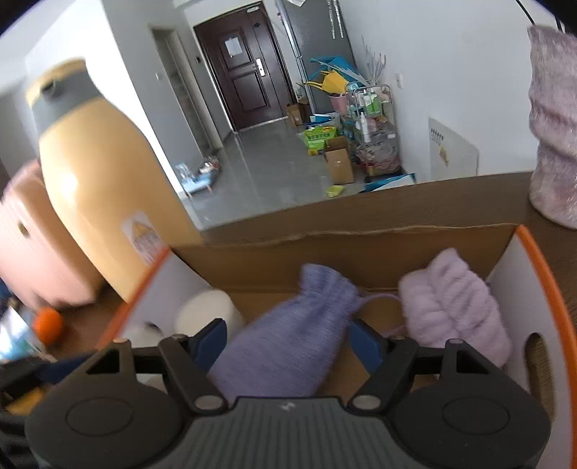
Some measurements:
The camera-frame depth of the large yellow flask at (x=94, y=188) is 20.7 centimeters.
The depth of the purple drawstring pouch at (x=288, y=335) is 17.8 centimeters.
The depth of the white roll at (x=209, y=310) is 23.1 centimeters.
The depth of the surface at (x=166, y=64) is 240.9 centimeters.
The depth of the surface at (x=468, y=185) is 30.9 centimeters.
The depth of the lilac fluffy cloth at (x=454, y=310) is 13.9 centimeters.
